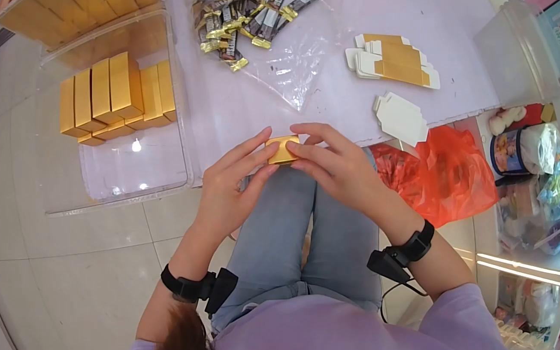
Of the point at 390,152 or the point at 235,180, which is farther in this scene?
the point at 390,152

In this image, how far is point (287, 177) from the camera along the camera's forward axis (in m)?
0.47

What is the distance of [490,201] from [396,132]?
2.370 ft

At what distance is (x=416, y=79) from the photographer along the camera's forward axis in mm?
448

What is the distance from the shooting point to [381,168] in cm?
84.9

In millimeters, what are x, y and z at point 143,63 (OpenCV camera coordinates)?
(-233, -185, 375)

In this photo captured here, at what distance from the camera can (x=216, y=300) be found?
336mm

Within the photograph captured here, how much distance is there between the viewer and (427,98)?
0.47 m

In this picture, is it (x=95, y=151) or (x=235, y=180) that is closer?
(x=235, y=180)

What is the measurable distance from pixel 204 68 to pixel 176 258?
321mm

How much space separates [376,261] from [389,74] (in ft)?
1.10

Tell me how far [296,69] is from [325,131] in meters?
0.19

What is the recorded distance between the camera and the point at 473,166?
816 mm

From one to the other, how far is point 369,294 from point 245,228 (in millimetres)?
297

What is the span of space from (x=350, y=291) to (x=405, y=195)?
0.49 m

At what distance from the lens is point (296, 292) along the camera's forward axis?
0.45 meters

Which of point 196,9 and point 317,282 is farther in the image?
point 317,282

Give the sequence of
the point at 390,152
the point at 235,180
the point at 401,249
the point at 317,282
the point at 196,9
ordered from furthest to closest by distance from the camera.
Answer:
the point at 390,152 → the point at 317,282 → the point at 196,9 → the point at 401,249 → the point at 235,180

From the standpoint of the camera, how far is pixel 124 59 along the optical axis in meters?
0.32

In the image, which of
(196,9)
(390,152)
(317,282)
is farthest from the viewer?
(390,152)

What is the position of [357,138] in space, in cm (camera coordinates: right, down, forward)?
(14.0, -6.4, 45.6)

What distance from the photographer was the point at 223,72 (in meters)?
0.43

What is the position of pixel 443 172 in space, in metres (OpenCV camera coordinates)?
(0.649, 0.005, 0.906)
